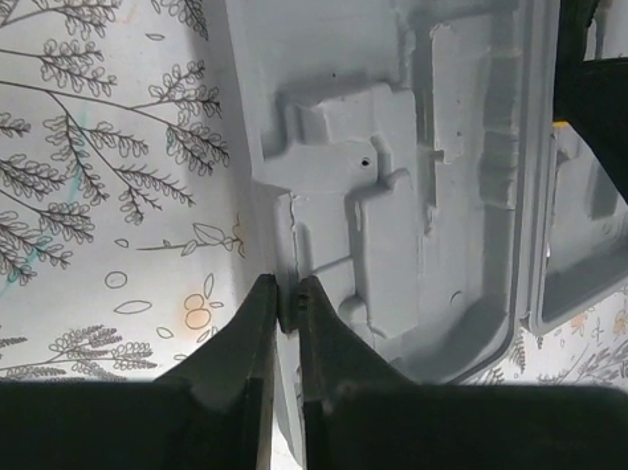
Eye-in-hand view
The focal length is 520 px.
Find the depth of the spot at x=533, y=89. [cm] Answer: 19.9 cm
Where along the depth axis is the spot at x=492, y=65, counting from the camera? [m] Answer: 0.199 m
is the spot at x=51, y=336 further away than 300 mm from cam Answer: No
